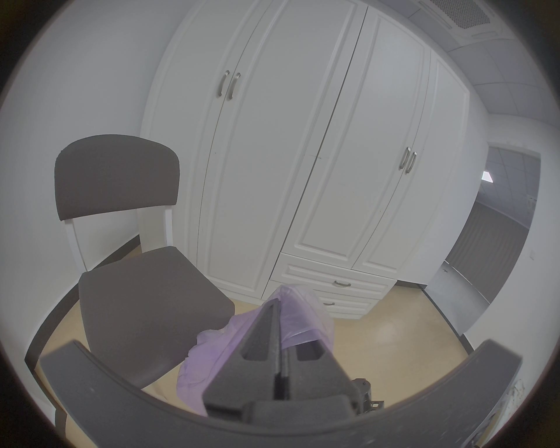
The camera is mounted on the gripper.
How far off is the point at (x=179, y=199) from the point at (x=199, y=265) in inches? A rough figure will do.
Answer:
14 in
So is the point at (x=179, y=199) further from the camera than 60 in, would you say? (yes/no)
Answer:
no
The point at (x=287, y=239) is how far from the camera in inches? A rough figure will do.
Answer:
27 in
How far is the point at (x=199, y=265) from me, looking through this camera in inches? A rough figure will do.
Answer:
29 in
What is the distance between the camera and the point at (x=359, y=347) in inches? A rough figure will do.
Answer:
29 in
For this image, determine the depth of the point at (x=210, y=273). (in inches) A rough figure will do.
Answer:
30 in
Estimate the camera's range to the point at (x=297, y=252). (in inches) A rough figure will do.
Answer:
28 in
